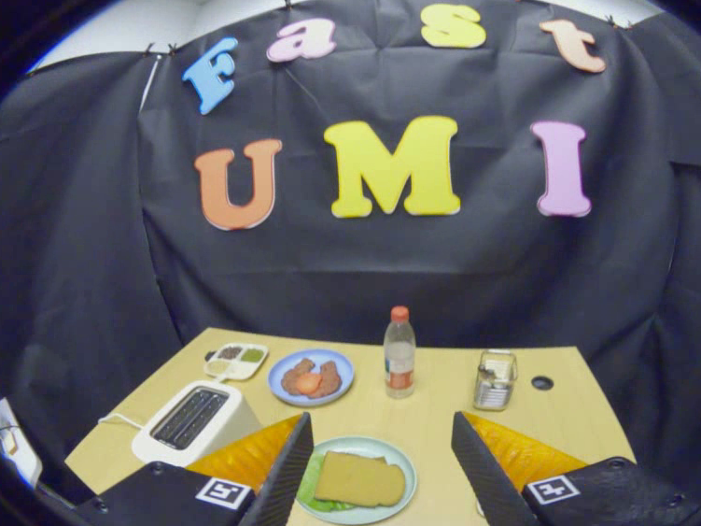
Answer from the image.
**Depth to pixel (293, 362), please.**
about 71.7 centimeters

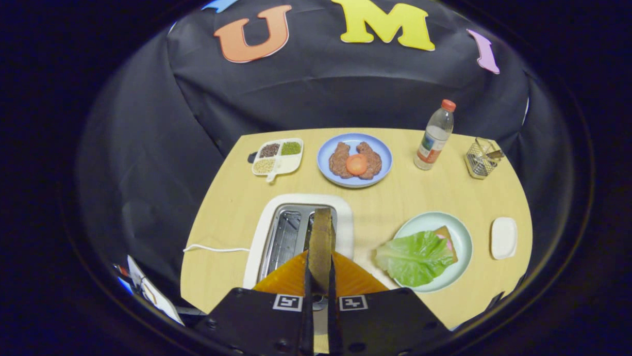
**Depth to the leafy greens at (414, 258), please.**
about 23.8 centimeters

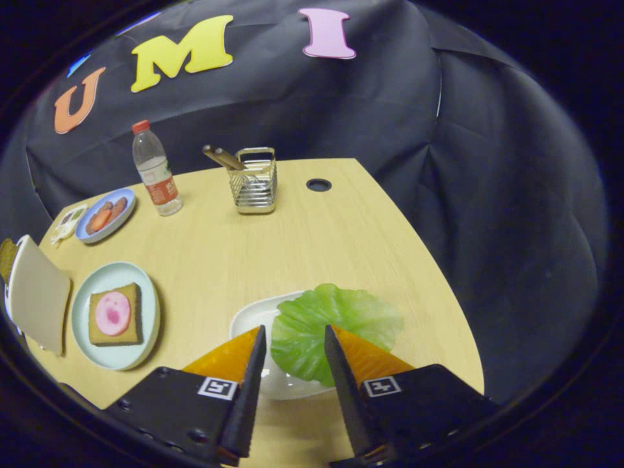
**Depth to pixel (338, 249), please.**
about 31.9 centimeters

